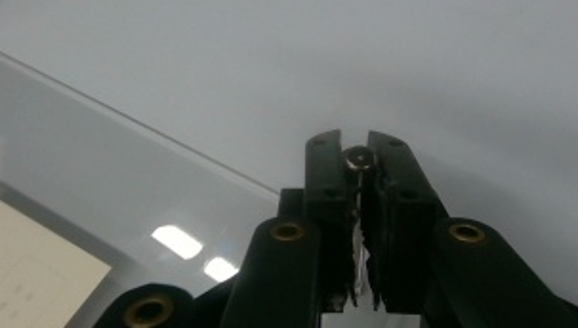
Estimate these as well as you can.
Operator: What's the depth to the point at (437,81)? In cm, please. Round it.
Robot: Approx. 16 centimetres.
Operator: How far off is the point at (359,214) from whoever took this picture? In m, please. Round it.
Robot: Approx. 0.09 metres.
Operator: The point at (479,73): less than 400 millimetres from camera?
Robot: Yes.
